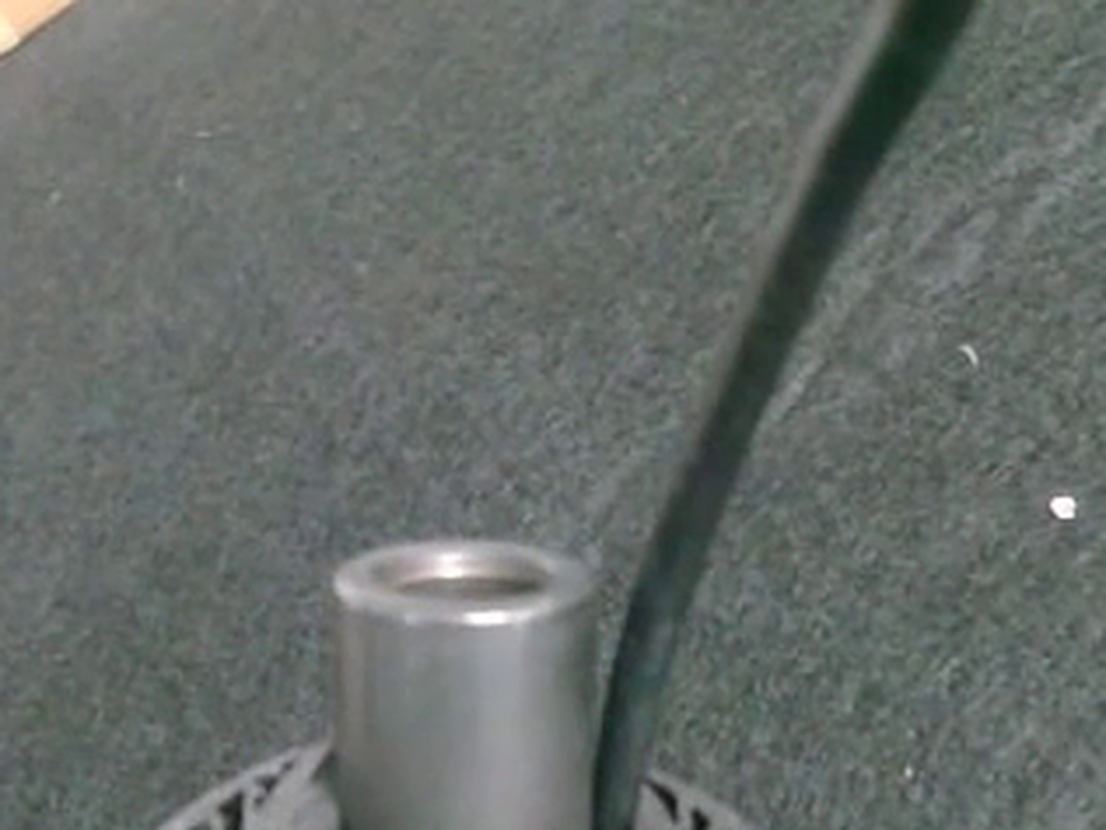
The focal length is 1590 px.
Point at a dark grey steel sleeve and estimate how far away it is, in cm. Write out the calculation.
Location: (460, 730)
Opposite edges: (342, 806), (587, 812)
Apparent size = sqrt((587 - 342)^2 + (812 - 806)^2) = 245 px
Physical size ≈ 1.8 cm
Depth = focal length * physical size / apparent size = 1590 * 1.8 / 245 = 11.7 cm
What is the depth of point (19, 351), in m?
0.275
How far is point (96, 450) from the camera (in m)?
0.254
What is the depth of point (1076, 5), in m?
0.209
